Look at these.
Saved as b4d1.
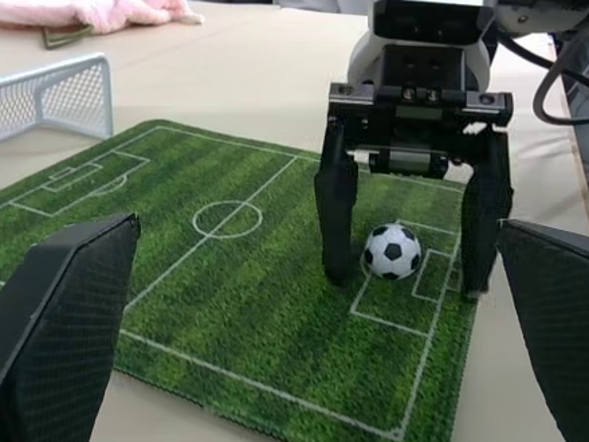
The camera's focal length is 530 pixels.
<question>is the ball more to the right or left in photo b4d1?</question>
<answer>right</answer>
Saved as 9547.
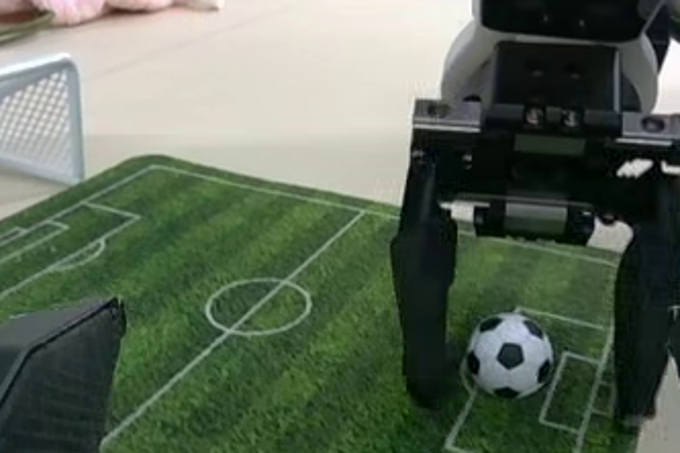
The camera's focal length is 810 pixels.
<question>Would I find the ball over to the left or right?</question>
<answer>right</answer>
